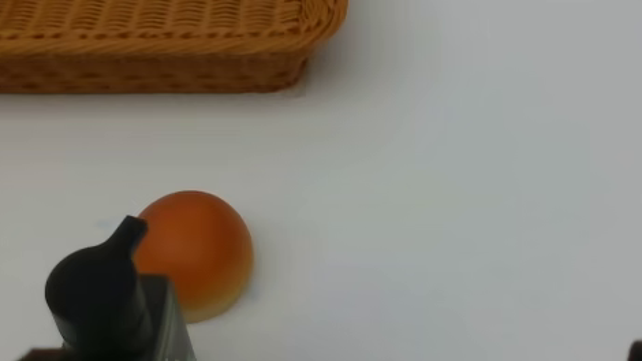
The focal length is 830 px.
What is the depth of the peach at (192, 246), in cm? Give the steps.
True size ≈ 6.6 cm
Opposite edges: (151, 204), (240, 296)
Size in the image = √((240 − 151)² + (296 − 204)²) = 128 px
Distance = focal length × true size ÷ size in the image = 830 × 6.6 ÷ 128 = 42.8 cm
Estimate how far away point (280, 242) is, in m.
0.467
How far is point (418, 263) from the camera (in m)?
0.457
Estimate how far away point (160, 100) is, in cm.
54.5
